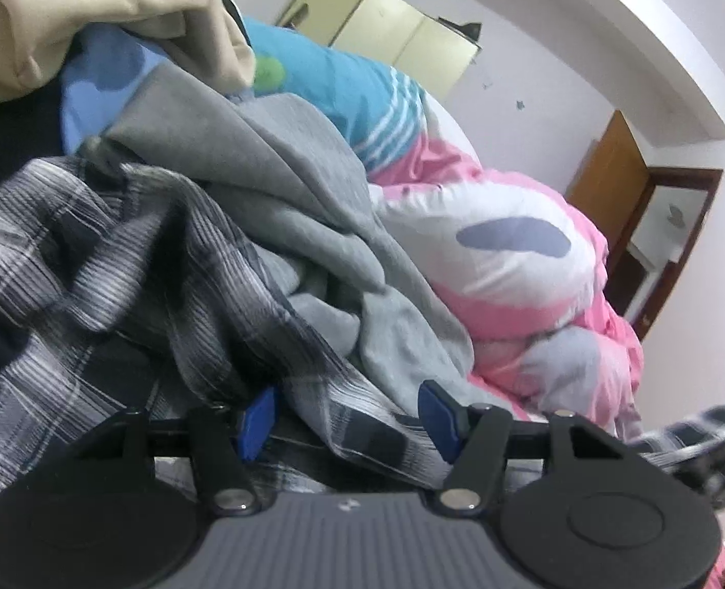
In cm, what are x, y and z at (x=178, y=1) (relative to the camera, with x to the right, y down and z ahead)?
(-11.1, -18.3, 16.5)

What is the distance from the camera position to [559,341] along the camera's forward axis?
0.494 meters

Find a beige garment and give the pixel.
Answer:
(62,24)

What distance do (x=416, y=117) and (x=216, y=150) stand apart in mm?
470

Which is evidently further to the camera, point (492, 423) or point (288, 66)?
point (288, 66)

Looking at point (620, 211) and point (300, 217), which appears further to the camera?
point (620, 211)

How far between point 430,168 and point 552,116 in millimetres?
2359

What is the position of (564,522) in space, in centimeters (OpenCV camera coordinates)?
(3.4, 3.8, 4.9)

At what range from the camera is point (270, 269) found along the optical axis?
0.200 m

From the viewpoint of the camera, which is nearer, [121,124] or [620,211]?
[121,124]

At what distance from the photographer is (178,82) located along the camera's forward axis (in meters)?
0.171

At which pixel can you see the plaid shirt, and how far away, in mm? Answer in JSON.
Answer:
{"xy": [88, 276], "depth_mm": 110}

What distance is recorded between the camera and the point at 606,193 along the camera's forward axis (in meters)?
2.179

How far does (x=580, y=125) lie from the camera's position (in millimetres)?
2263

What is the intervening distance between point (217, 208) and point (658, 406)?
212.1cm

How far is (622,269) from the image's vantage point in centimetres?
247.8

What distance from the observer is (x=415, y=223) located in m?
0.363

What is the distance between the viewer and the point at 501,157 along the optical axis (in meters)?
2.377

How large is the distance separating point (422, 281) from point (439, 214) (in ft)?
0.228

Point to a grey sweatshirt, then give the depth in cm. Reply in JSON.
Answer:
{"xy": [283, 194], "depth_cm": 20.5}
